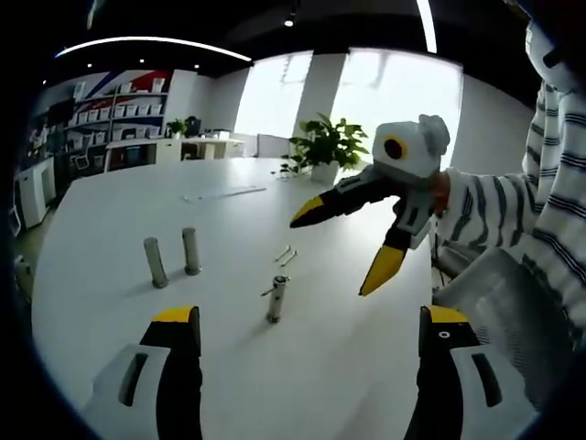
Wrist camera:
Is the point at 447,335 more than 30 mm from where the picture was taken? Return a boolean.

true

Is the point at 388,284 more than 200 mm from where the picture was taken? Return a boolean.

true

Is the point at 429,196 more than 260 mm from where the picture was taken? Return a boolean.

false

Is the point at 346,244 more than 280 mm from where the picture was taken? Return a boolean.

true

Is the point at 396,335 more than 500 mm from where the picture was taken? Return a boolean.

false

